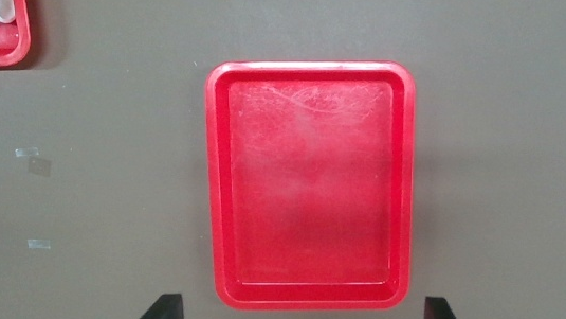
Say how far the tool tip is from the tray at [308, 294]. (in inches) 17 inches.
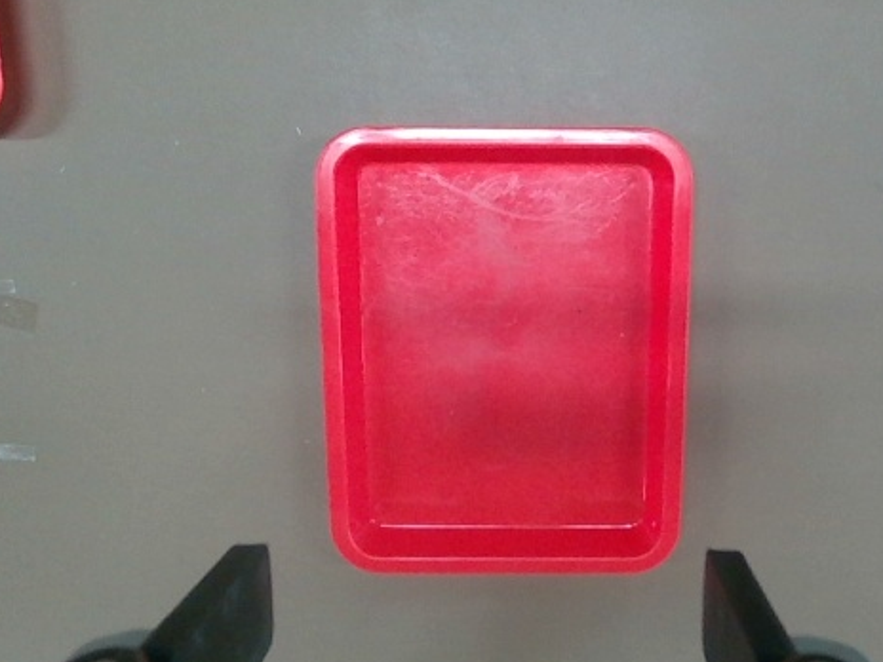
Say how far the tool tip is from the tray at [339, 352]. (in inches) 16 inches.
